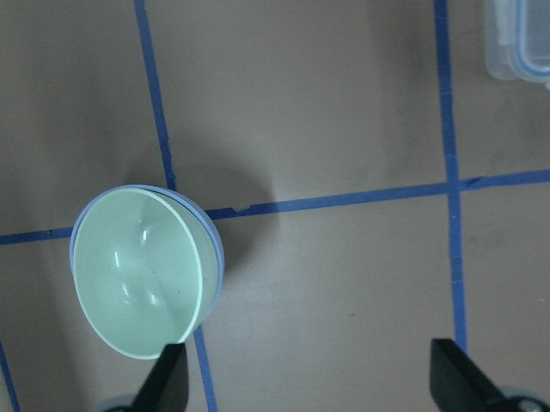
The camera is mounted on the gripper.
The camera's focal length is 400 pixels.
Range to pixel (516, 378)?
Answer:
353 millimeters.
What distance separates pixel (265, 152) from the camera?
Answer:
346 millimeters.
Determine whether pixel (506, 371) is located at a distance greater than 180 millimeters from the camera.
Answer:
Yes.
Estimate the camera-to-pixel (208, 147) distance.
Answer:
354 millimeters.
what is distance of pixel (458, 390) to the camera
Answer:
123 millimeters.
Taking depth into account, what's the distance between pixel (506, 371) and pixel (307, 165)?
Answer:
254 millimeters.
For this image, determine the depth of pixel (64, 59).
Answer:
359 millimeters.
